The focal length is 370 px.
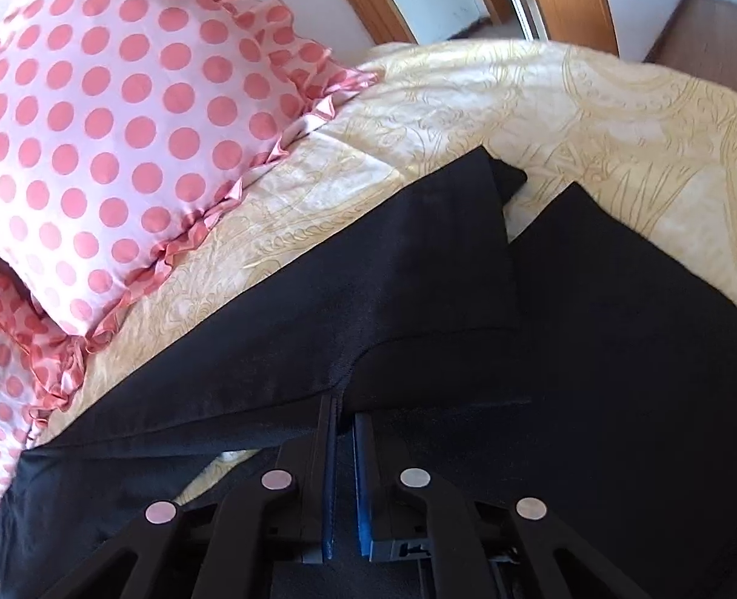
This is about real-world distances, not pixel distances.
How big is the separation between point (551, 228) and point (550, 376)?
6.1 cm

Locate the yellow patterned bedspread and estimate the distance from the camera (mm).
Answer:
[617,99], 166 mm

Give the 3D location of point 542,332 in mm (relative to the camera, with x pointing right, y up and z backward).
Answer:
(61, -11, -120)

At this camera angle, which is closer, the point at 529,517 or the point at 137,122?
the point at 529,517

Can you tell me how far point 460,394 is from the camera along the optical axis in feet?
0.401

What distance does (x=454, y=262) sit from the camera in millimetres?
151

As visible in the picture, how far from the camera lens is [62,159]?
0.225 meters

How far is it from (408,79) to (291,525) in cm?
32.7

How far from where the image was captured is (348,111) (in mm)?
298

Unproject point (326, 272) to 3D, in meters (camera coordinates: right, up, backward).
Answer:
(-0.022, 0.014, -0.194)

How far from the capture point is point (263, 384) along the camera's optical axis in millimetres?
170

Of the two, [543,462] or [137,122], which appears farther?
[137,122]

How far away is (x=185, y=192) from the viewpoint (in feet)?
0.952

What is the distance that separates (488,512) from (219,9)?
1.327 feet

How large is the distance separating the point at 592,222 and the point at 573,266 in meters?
0.024

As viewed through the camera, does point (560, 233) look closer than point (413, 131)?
Yes

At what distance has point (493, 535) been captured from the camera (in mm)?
63

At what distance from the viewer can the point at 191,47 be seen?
0.244 metres
